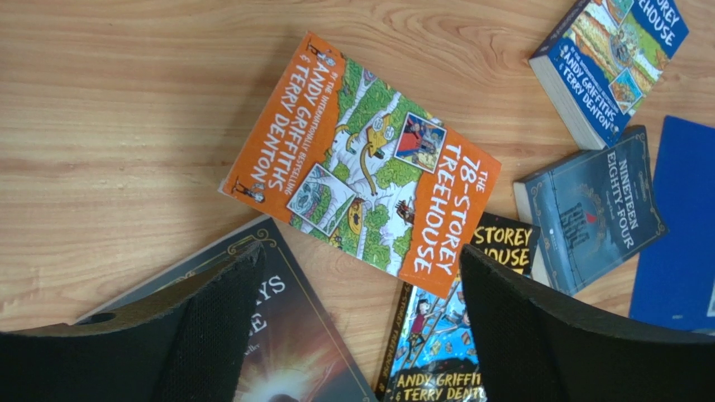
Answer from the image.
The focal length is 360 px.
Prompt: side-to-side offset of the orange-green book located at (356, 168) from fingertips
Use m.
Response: 0.005 m left

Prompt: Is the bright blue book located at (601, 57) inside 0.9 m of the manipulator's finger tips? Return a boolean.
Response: true

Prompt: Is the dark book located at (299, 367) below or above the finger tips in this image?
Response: below

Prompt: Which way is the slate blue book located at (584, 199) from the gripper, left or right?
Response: right

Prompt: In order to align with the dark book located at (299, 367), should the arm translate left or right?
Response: left

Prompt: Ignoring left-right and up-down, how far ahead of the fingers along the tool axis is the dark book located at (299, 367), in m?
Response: 0.006 m

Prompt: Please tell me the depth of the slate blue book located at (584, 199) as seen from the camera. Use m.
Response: 0.409 m

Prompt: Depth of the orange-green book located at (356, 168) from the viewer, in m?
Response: 0.272 m

